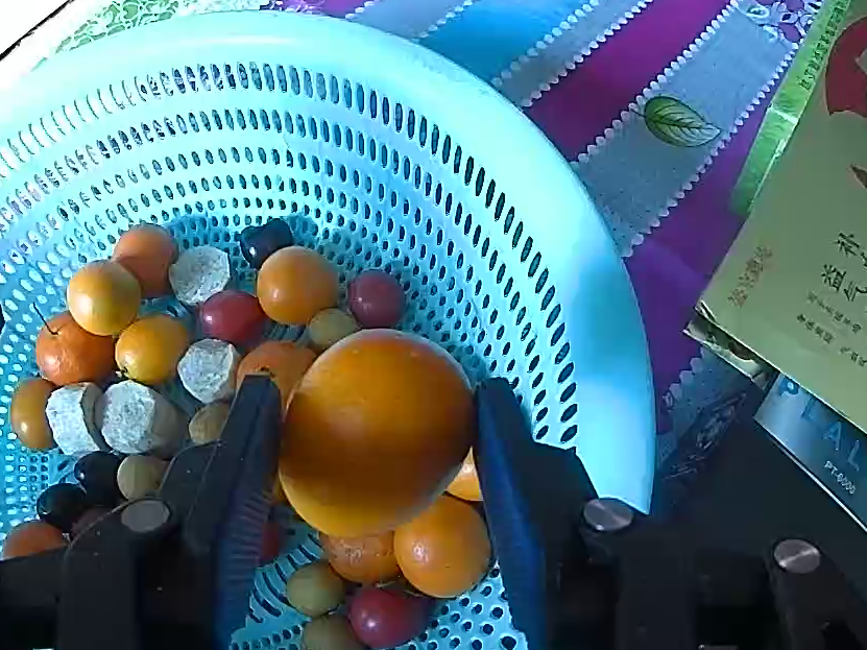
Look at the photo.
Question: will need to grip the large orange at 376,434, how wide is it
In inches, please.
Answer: around 1.3 in

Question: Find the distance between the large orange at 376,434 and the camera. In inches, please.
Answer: around 4.3 in

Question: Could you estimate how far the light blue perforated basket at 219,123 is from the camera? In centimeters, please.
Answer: around 30.7 cm

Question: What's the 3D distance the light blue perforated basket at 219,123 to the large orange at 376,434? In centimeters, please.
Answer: around 23.2 cm

